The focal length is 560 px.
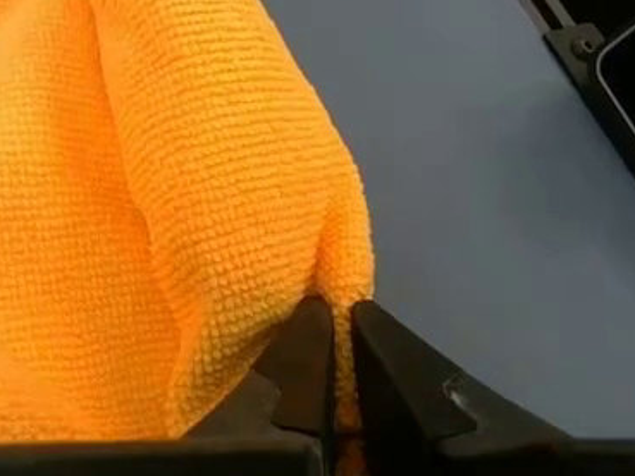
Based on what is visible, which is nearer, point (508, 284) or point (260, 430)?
point (260, 430)

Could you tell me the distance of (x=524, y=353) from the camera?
14.1cm

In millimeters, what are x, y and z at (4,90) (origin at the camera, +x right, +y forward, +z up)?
(-67, 114, 32)

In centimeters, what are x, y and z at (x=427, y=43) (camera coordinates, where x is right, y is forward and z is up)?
(3.3, 17.1, 6.0)

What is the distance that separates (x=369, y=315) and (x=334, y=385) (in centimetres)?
1.8

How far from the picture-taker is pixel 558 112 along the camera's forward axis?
177 mm

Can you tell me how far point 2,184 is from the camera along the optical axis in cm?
10.5

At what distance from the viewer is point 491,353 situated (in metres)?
0.138

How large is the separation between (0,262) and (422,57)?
0.127 m

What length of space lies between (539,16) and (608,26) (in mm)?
24

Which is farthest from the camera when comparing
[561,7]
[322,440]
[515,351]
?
[561,7]

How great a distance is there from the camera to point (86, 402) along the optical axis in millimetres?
99

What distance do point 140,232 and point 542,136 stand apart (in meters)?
0.123

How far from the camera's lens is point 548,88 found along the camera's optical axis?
180mm

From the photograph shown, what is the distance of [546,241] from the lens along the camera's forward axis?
156mm

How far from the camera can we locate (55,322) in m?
0.102

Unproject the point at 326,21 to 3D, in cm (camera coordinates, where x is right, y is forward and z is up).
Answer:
(0.2, 16.2, 6.3)

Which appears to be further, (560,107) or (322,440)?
(560,107)

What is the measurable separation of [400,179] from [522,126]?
0.049 m

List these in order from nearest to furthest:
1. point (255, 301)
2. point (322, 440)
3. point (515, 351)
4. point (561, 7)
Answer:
point (322, 440) → point (255, 301) → point (515, 351) → point (561, 7)

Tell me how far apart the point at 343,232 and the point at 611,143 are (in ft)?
0.384

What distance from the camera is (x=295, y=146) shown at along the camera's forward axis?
105 millimetres

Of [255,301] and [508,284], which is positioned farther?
[508,284]
